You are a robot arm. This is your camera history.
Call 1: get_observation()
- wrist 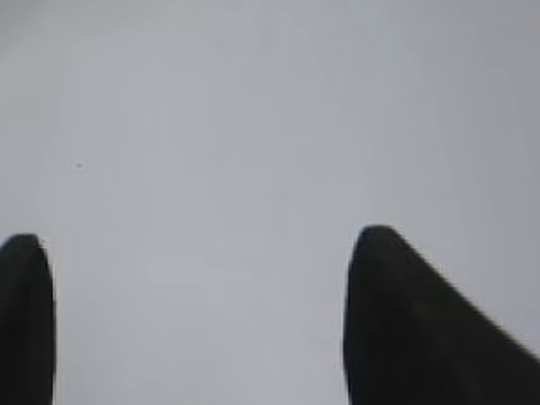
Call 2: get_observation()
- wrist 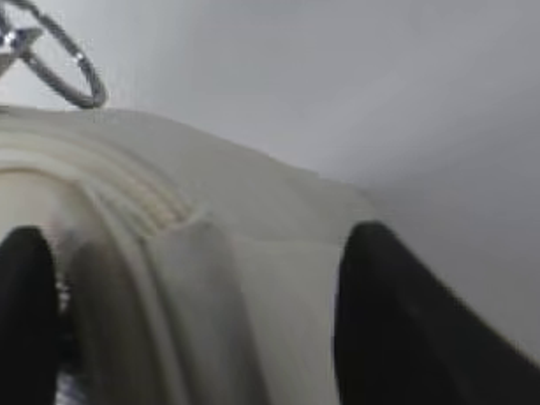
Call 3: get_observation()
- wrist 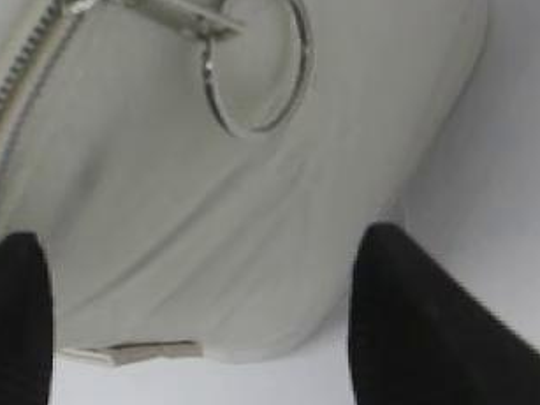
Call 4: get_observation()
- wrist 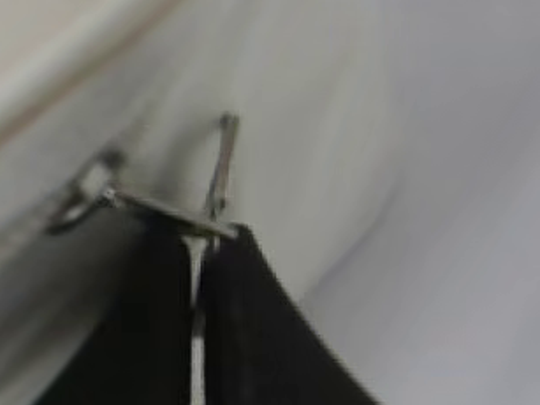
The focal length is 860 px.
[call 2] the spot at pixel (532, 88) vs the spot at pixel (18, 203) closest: The spot at pixel (18, 203).
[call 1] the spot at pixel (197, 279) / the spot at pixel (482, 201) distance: 12.2 cm.
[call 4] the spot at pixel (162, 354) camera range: 8.8 cm.
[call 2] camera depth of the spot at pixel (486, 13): 20.1 cm.
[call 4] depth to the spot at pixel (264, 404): 8.0 cm.
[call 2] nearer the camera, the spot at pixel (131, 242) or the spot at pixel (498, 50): The spot at pixel (131, 242).
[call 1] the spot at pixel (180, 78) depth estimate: 40.0 cm.
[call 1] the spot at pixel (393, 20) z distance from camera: 41.9 cm.
